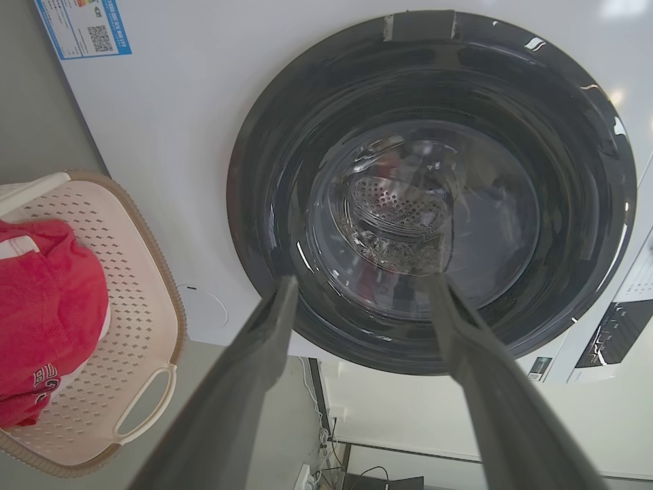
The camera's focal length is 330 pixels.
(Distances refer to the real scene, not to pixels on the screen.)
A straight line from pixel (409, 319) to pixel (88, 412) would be 41.5 centimeters long.
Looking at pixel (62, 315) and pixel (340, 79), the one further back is pixel (62, 315).
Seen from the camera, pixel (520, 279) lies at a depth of 39.0 centimeters.
